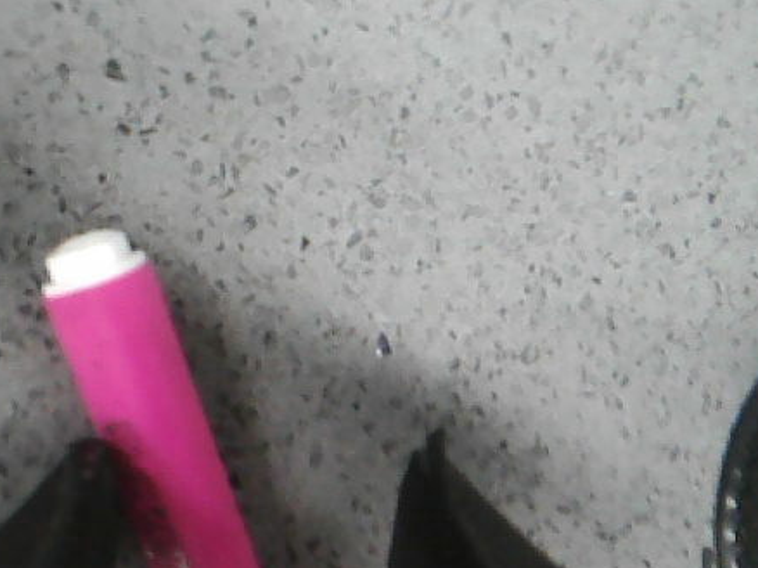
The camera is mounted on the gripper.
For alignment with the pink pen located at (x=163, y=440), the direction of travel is left.
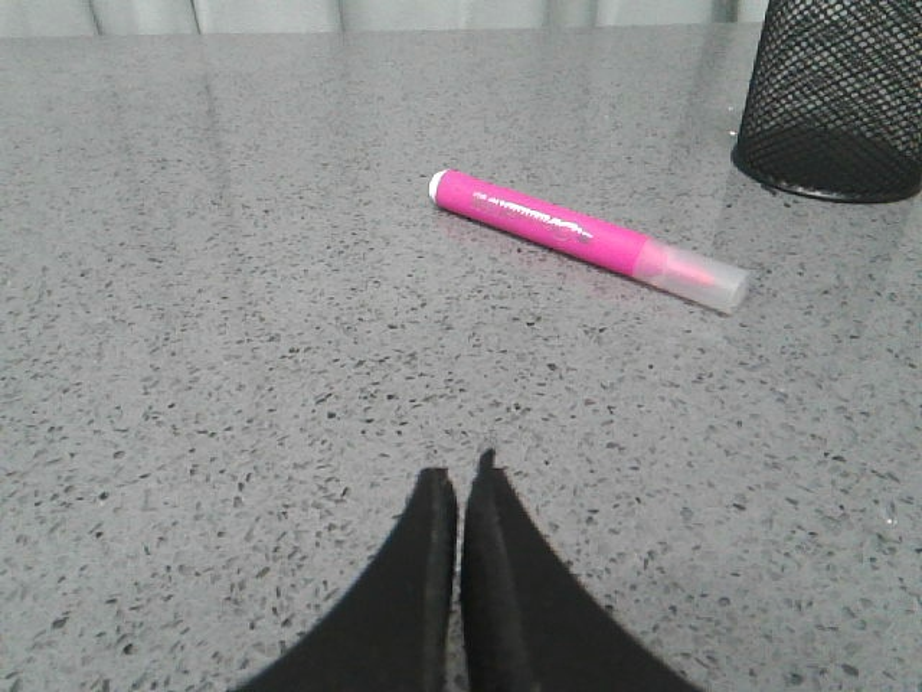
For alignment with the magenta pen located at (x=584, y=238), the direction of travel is right.
